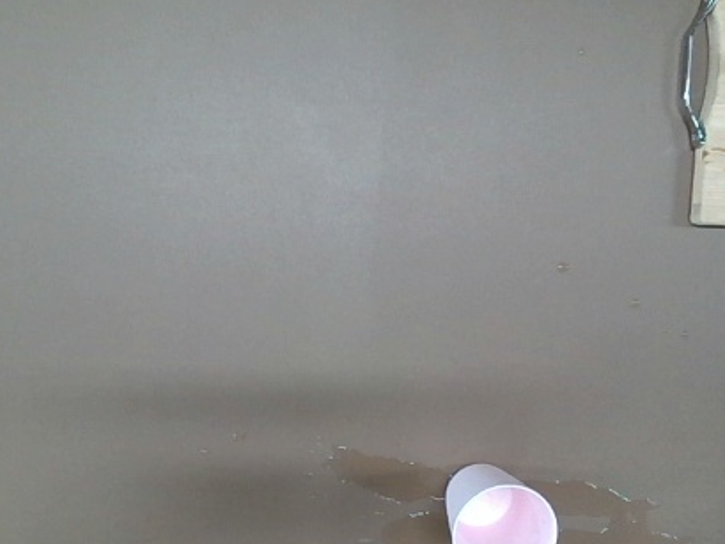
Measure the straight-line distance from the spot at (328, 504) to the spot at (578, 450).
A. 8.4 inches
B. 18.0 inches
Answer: A
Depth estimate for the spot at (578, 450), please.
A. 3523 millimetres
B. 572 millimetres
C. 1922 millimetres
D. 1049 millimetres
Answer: B
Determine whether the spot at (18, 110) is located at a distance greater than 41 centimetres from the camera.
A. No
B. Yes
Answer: B
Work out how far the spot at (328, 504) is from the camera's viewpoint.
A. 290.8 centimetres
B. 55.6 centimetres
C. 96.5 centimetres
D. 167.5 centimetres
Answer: B
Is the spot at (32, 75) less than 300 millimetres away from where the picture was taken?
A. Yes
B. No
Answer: B
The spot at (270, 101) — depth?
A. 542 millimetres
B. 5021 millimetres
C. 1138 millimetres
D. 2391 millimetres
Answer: A
